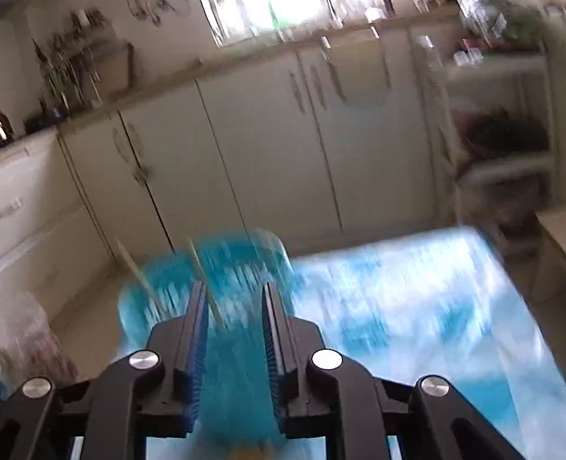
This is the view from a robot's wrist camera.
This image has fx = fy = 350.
the surface at column 378, row 23 vs the surface at column 154, row 372 closest	The surface at column 154, row 372
measured distance the surface at column 250, row 31 to the surface at column 154, row 372	70.2 in
spatial distance the surface at column 229, row 90 to the surface at column 438, row 134	28.4 in
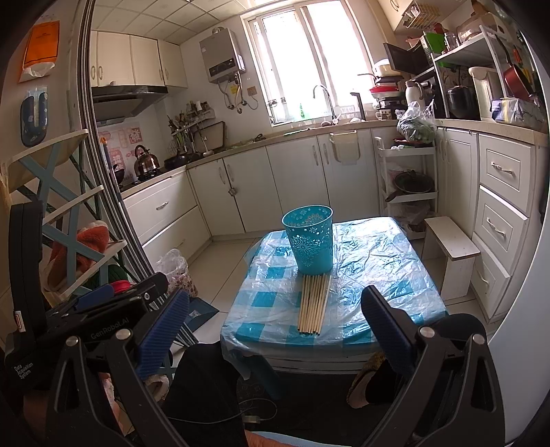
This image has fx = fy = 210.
the surface at column 282, row 294 vs the surface at column 338, row 218 closest	The surface at column 282, row 294
measured distance the surface at column 232, row 409 to the surface at column 189, row 167	69.0 in
spatial distance the surface at column 338, row 218 to the surface at column 423, row 200	25.6 in
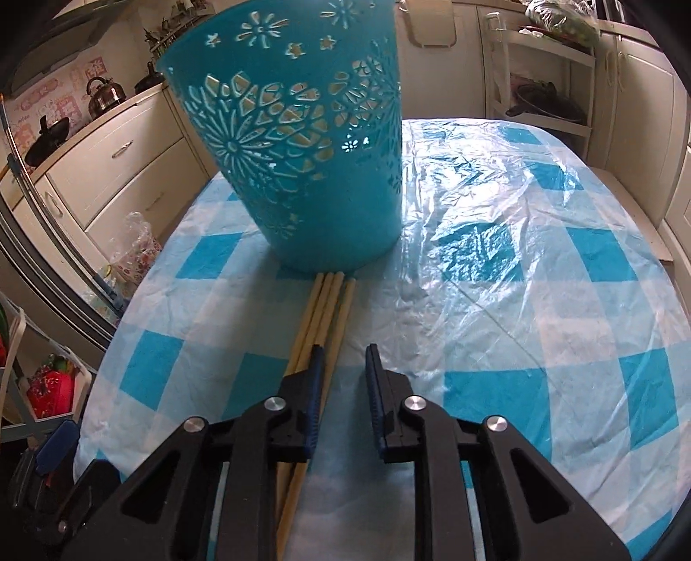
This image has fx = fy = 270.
the surface at column 177, row 304 vs the surface at column 302, row 111 closest	The surface at column 302, row 111
measured distance the surface at column 263, row 335 to the surface at column 458, row 356	4.3 in
spatial distance the surface at column 151, row 254 to the surface at column 302, row 111	38.1 in
